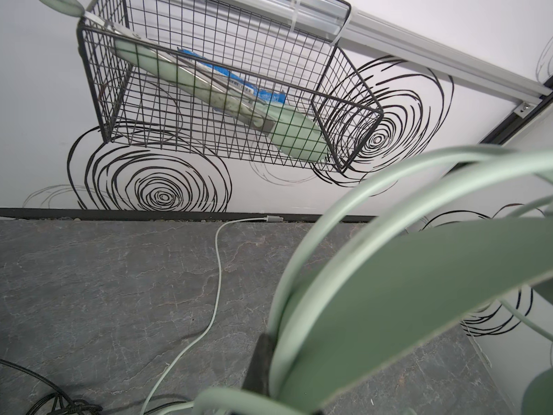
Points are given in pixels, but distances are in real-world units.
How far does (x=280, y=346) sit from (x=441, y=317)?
0.04m

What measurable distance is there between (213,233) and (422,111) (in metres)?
0.52

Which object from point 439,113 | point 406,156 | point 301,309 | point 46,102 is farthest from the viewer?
point 406,156

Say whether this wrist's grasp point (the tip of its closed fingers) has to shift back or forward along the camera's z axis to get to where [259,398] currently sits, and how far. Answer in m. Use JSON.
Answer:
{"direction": "back", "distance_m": 0.034}

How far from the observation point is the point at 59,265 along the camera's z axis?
408mm

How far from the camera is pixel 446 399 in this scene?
46.7 centimetres

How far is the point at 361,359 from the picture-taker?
2.10 inches

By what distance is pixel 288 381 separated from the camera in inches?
2.38

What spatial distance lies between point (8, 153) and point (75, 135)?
0.12 m

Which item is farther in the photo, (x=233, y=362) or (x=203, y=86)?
(x=233, y=362)

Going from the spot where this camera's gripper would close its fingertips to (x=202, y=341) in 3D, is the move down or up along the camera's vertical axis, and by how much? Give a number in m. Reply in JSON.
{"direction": "down", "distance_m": 0.167}

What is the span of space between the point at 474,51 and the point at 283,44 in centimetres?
35.2

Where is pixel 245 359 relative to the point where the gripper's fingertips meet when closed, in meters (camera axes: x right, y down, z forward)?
(-0.055, 0.199, 0.312)

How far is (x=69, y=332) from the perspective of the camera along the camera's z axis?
0.36 meters

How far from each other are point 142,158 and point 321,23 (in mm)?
382

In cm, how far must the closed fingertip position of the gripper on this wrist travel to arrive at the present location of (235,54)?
35.0

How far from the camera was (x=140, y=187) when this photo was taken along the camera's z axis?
1.658 ft

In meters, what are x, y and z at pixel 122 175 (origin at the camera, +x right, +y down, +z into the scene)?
(-0.316, -0.060, 0.477)

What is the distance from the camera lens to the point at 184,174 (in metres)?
0.51

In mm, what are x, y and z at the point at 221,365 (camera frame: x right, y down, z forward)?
(-94, 252, 390)

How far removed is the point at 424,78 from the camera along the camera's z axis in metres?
0.44

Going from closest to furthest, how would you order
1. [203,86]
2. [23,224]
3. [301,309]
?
1. [301,309]
2. [203,86]
3. [23,224]

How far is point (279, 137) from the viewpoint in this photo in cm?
24.2

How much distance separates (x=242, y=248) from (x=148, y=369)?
0.854 feet

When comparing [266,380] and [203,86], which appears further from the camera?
[203,86]

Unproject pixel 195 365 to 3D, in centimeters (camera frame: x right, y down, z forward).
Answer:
(-13.5, 24.4, 38.0)

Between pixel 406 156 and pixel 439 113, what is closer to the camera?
pixel 439 113
